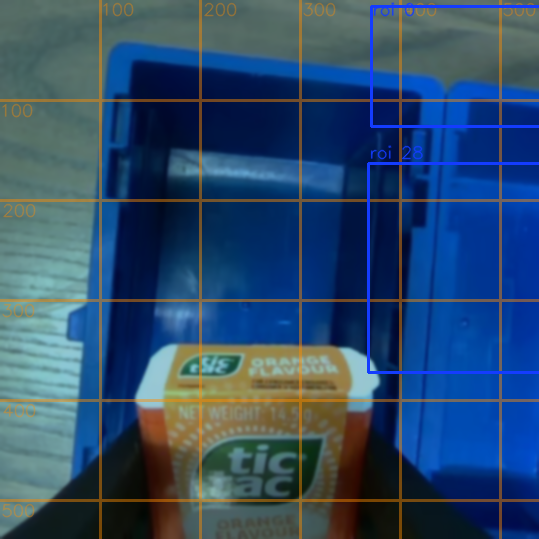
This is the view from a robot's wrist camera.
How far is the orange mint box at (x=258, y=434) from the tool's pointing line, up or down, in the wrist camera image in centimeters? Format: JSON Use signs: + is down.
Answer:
{"down_cm": -1.9}
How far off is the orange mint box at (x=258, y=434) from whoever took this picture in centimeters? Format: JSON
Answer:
{"estimate_cm": 7.4}
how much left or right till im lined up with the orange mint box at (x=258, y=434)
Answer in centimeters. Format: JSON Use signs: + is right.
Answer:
{"right_cm": 0.3}
